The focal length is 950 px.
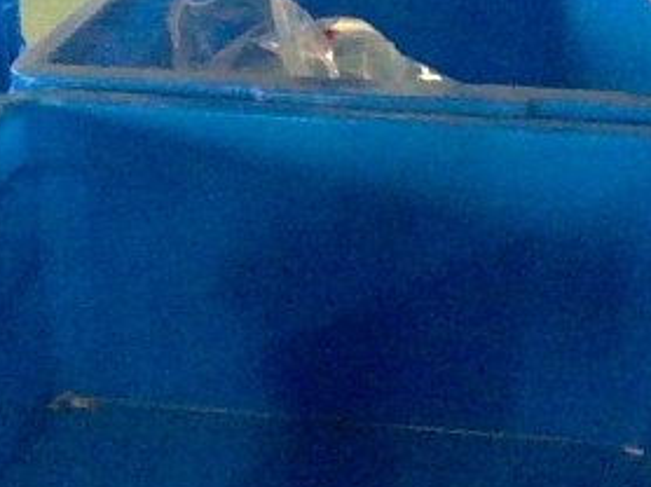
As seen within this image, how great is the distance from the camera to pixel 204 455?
0.437m

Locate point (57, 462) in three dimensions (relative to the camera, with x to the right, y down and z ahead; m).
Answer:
(-0.120, 0.097, 0.429)

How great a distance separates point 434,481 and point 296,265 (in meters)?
0.112

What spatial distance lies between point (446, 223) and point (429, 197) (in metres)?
0.014

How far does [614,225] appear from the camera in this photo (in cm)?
40.5

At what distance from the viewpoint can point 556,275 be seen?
1.370 ft

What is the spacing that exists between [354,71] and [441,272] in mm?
337

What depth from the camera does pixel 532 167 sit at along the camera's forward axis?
0.399 meters

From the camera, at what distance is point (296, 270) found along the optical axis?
42.8 cm

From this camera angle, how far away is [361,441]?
0.449 m

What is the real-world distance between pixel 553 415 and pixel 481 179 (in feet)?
0.394

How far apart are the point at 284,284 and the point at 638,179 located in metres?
0.159

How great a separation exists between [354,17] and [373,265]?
1.557 feet

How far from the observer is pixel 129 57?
0.563 m

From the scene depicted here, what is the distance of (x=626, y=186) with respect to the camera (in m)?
0.398

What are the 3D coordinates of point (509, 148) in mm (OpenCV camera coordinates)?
(76, -40, 396)

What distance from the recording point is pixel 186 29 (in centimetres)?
65.2

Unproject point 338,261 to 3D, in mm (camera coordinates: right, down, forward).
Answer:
(5, 7, 425)
